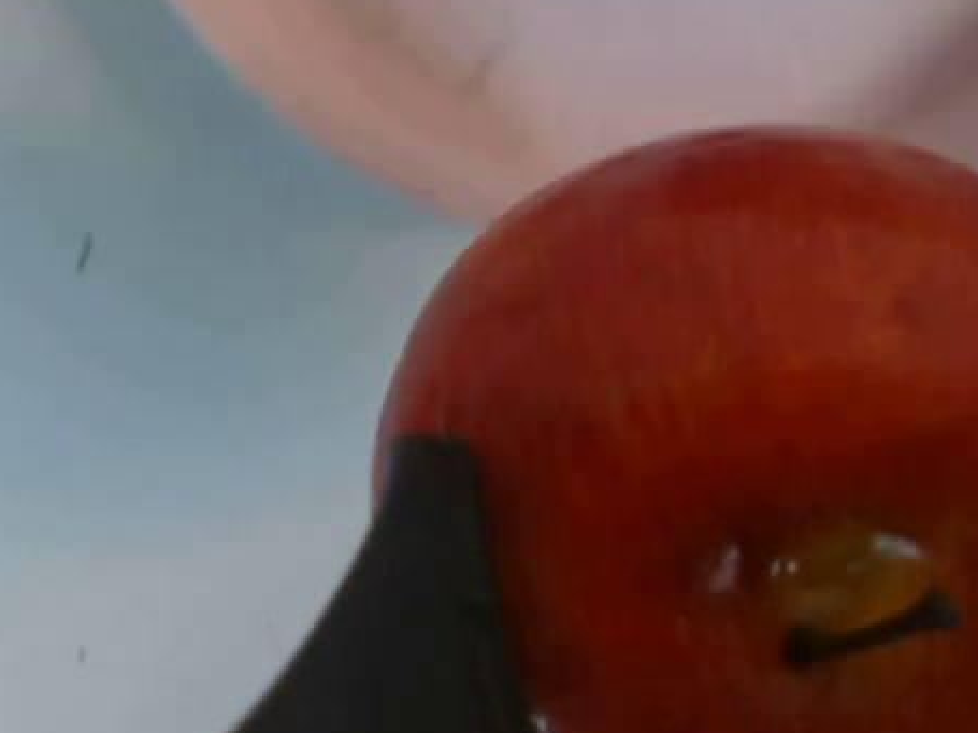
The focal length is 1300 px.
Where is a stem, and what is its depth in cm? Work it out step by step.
Pixel: (807, 645)
Edge pixels: (784, 652), (956, 605)
Span in pixels = √((956 - 784)² + (652 - 605)²) = 178 px
Actual span ≈ 1.3 cm
Depth = focal length × actual span / span in pixels = 1300 × 1.3 / 178 = 9.5 cm
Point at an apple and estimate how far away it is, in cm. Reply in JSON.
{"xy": [740, 368], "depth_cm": 9.8}
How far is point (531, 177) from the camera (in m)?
0.22
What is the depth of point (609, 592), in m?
0.10
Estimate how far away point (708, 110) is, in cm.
22.1
